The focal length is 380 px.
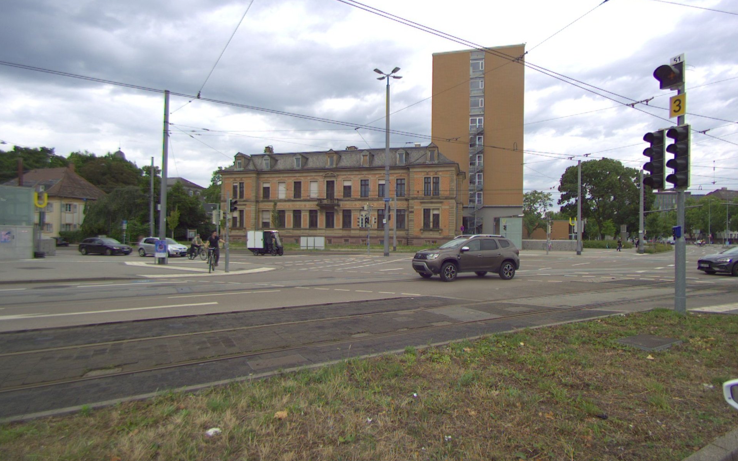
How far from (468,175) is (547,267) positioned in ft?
193

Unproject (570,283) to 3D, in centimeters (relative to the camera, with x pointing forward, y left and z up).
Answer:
(1196, -639, -162)

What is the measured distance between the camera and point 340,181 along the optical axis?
2172 inches

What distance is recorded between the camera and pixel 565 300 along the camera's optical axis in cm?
904

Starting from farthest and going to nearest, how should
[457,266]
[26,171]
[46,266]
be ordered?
[26,171] → [46,266] → [457,266]

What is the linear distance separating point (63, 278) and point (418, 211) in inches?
1661

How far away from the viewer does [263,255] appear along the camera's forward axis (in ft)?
89.8

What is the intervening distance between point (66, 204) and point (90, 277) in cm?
6387

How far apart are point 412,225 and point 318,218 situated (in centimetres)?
1398

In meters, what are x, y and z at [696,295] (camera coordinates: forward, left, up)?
(10.01, -8.69, -1.66)

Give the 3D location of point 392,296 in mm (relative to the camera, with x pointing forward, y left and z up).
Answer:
(9145, -560, -1531)

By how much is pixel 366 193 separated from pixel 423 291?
44.9 metres

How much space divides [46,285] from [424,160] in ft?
146

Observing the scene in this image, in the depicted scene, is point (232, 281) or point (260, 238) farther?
point (260, 238)

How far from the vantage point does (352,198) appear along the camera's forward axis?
54.5m

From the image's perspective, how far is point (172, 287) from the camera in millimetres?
10690

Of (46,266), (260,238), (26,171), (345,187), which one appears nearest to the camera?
(46,266)

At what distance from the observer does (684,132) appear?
22.5 feet

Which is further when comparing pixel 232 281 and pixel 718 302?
pixel 232 281

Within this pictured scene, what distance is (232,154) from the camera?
58.8 meters

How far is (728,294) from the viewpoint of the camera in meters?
10.2

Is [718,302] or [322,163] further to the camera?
[322,163]

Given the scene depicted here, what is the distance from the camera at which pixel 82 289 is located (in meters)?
10.2
